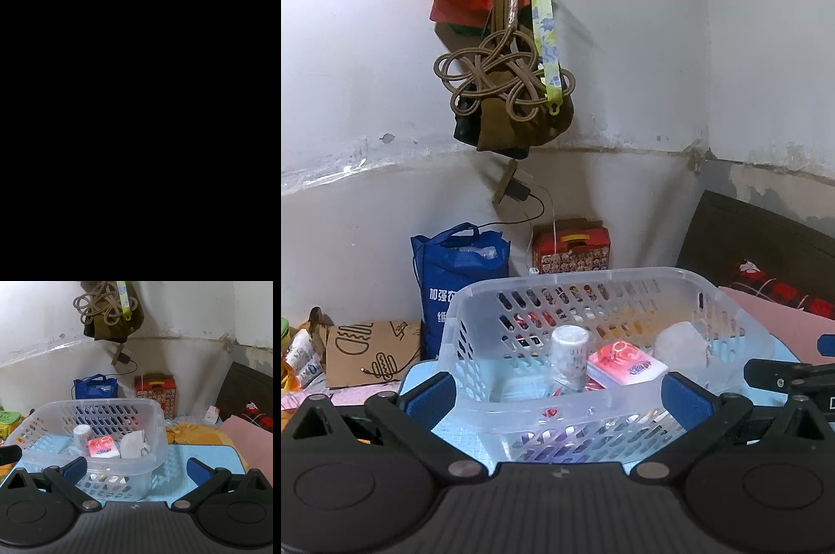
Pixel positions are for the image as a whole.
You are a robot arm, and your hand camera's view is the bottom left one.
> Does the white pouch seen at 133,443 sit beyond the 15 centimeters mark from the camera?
yes
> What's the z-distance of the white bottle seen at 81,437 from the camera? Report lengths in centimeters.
~31.5 centimeters
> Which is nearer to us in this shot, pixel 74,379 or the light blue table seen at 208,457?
the light blue table seen at 208,457
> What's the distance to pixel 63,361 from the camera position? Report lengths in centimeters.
~81.3 centimeters
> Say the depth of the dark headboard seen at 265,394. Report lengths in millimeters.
~676 millimeters
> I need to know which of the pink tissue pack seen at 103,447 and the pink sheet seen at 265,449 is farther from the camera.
the pink sheet
